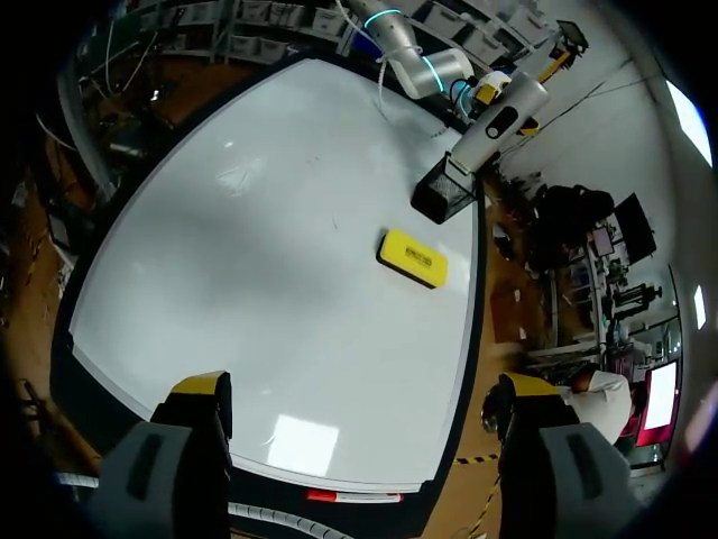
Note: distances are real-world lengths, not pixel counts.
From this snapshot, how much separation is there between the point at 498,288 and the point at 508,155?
1.62 m

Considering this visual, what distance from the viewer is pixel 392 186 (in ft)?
1.30

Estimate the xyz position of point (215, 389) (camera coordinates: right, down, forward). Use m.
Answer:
(-0.057, 0.044, 0.070)

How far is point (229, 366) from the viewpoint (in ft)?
0.72

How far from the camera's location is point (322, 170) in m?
0.35

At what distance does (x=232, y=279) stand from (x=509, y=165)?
2979 millimetres

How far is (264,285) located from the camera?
0.867 feet

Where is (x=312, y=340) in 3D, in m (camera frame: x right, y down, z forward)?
(-0.062, 0.078, 0.267)

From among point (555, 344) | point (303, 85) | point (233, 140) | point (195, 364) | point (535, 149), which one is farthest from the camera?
point (535, 149)

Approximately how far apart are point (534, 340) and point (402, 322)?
2.12 metres

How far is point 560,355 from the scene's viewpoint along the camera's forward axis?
1305 mm

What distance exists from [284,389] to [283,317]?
0.08m

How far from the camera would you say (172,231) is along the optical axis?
0.754 ft

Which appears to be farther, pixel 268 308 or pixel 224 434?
pixel 268 308

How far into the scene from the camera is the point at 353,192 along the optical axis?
0.36 m

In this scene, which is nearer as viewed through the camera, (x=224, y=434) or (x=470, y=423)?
(x=224, y=434)

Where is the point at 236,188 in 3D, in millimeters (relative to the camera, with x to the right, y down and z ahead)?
(-182, -123, 284)

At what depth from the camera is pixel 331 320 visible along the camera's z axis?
0.932 feet

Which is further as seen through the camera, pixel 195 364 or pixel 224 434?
pixel 195 364

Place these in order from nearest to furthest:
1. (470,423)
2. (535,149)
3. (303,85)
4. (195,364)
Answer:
(195,364) → (303,85) → (470,423) → (535,149)

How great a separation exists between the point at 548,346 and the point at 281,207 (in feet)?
7.78

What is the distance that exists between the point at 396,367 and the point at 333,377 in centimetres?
8.7

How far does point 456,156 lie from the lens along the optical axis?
11.91 inches
